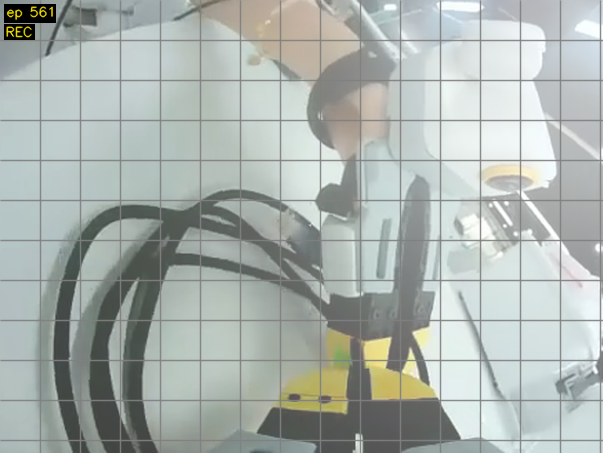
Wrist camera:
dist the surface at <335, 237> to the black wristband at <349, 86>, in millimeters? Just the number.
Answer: 78
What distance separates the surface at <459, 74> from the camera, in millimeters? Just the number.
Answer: 95
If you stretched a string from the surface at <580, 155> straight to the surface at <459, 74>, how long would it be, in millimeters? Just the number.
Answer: 4291
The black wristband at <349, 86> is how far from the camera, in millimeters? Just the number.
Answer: 137
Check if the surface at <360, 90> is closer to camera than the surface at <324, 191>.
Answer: Yep.
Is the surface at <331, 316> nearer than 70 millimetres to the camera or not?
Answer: Nope.
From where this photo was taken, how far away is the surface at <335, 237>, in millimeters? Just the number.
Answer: 128
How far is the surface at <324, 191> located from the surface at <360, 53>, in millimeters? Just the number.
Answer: 84
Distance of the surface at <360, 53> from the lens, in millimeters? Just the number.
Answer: 134
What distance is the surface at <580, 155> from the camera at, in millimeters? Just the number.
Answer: 2427
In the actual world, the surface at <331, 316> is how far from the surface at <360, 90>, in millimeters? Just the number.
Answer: 113
